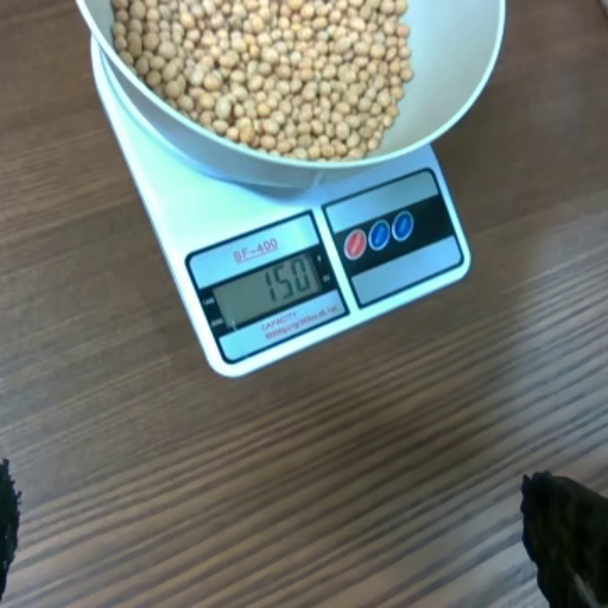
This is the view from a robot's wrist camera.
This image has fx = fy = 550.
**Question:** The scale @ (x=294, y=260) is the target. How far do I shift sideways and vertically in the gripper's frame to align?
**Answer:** Right: 6 mm, down: 26 mm

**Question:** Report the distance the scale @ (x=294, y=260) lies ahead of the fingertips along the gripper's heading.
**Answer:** Approximately 178 mm

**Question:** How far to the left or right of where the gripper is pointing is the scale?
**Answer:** Right: 6 mm

